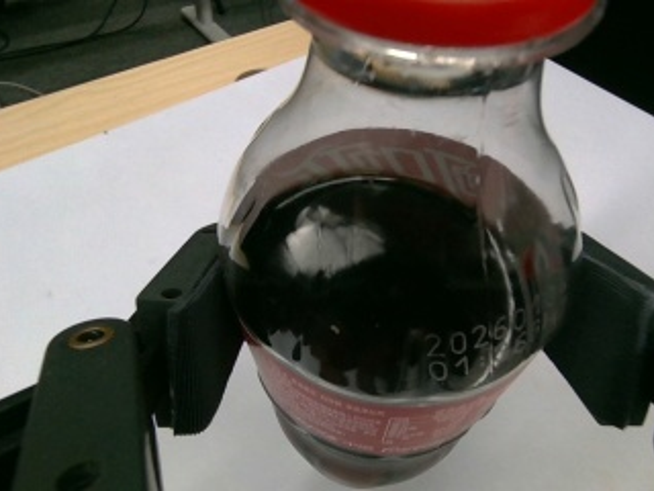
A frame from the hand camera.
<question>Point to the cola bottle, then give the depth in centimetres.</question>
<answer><401, 307>, 6.6 cm</answer>
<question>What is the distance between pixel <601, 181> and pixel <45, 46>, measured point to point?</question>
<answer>The straight-line distance between pixel <601, 181> and pixel <45, 46> is 181.9 cm.</answer>
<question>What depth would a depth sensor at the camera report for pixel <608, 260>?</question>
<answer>In this image, the depth of pixel <608, 260> is roughly 8.2 cm.</answer>
